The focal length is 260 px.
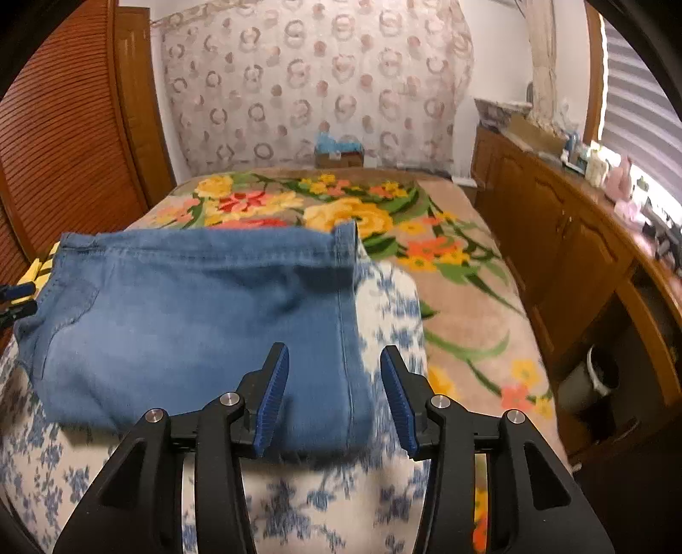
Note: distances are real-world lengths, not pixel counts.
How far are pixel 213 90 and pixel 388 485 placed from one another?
2242 mm

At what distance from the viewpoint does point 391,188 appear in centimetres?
106.8

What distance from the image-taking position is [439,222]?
2.849 feet

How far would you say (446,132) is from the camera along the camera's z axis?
5.013 ft

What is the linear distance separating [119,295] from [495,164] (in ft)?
6.265

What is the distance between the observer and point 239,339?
0.203 metres

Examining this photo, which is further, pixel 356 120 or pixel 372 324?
pixel 356 120

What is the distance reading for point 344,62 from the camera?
51.62 inches

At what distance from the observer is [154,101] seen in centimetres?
136.6

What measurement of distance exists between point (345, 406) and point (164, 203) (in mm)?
1295

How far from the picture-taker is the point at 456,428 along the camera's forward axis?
0.063 meters

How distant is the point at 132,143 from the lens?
88.8cm

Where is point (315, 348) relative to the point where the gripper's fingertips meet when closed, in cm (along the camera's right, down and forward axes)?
(-1.4, 1.3, 6.3)

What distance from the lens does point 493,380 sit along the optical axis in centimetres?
43.1

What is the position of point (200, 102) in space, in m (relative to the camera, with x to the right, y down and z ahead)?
(-1.021, -1.389, 1.488)

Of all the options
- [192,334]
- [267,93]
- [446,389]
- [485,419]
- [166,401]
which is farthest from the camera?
[267,93]

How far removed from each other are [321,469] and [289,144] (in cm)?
200.3

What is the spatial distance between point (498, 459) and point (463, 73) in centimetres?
208.0

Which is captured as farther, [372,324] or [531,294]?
[531,294]

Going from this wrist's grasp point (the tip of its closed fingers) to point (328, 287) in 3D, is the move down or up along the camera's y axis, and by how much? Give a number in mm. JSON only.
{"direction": "up", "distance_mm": 33}

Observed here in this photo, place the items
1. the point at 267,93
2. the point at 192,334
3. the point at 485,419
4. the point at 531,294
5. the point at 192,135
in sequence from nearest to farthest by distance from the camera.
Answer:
the point at 485,419
the point at 192,334
the point at 531,294
the point at 267,93
the point at 192,135

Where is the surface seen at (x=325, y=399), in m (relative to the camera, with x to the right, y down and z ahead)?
(-0.004, 0.068, 0.142)

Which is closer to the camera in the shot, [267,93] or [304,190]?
[304,190]

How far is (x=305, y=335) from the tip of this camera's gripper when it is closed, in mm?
79

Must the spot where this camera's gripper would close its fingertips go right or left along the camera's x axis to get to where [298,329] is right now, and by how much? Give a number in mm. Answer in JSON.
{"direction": "left", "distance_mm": 29}

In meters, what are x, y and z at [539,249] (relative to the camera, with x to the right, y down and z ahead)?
(1.011, -0.164, 0.988)

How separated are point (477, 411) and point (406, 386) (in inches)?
17.15
